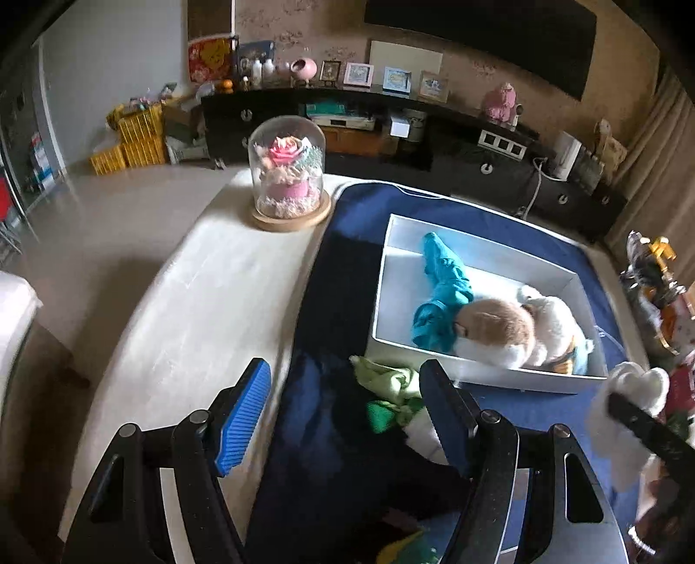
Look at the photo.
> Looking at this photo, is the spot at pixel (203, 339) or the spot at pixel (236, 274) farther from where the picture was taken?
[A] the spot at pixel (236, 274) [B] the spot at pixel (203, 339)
[A]
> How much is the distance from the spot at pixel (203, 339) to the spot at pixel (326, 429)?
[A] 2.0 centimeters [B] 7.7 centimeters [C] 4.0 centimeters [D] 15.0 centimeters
[D]
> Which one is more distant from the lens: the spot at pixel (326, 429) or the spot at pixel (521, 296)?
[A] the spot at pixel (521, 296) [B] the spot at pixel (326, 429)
[A]
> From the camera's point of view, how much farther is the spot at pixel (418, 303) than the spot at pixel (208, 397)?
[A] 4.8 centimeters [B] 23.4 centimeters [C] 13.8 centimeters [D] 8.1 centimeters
[D]
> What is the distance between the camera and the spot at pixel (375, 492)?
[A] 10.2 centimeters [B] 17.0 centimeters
[B]
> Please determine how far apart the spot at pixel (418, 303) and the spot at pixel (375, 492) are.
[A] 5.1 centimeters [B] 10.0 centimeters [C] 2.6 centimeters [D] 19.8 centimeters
[D]
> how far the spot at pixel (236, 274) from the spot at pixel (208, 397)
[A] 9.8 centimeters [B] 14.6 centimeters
[B]
